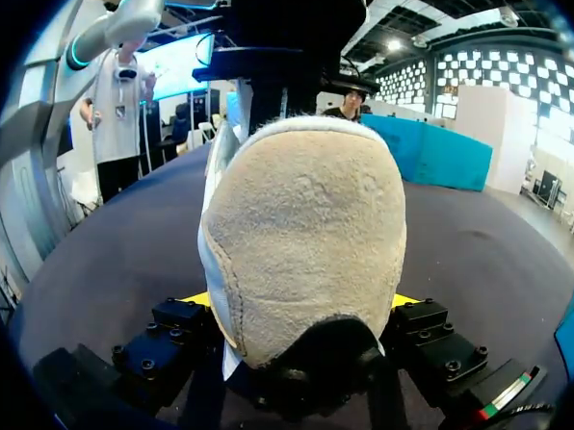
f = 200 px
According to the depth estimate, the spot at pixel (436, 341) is 4.6cm from the camera.
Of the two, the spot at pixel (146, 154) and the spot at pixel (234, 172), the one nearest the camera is the spot at pixel (234, 172).
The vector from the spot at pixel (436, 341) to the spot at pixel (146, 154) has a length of 289.1cm.
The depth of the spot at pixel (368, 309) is 5.4cm.
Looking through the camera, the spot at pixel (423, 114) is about 448.6cm away.
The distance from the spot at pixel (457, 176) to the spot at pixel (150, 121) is 317.5cm.
